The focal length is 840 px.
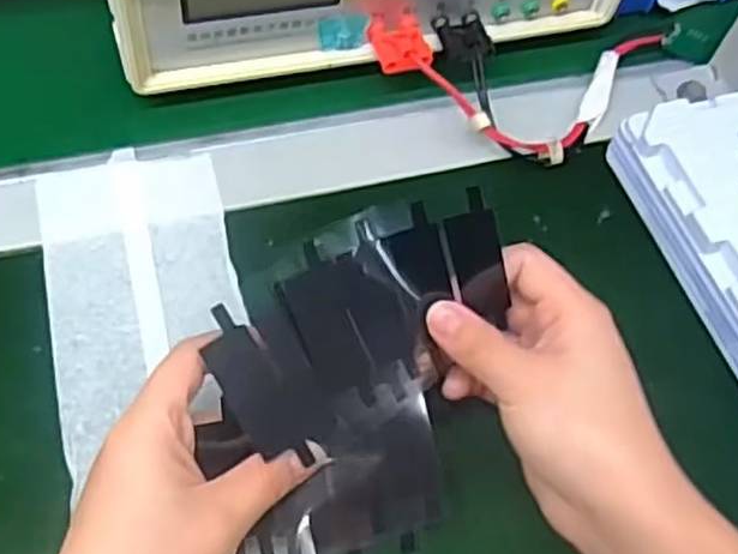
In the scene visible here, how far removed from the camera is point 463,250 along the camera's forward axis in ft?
1.104

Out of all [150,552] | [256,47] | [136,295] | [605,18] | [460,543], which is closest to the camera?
[150,552]

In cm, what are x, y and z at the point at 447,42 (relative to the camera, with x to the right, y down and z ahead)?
(4.3, -13.0, 46.4)

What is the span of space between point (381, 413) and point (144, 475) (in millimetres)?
93

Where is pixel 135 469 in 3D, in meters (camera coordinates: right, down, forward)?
(-0.081, 0.067, 0.296)

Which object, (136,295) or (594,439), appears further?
(136,295)

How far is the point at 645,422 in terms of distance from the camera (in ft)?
1.054

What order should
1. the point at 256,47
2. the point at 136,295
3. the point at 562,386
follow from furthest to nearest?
the point at 256,47
the point at 136,295
the point at 562,386

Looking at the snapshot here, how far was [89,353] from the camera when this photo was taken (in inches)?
15.19

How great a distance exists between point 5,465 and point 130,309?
0.282 feet

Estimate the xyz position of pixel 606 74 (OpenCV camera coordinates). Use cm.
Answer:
(13.9, -11.9, 49.2)

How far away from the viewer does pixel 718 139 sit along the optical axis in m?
0.448

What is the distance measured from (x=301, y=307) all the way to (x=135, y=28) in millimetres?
178

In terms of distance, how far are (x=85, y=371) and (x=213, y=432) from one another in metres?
0.087

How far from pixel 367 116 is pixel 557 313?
191 mm

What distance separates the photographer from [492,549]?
35.7cm

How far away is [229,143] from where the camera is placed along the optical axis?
45.1cm

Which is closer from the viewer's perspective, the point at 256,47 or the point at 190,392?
the point at 190,392

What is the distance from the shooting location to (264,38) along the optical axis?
1.462 ft

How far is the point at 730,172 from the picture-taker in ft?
1.440

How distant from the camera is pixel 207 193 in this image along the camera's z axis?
432 millimetres

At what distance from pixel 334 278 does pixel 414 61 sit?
16.9 cm

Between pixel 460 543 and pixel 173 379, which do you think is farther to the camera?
pixel 460 543
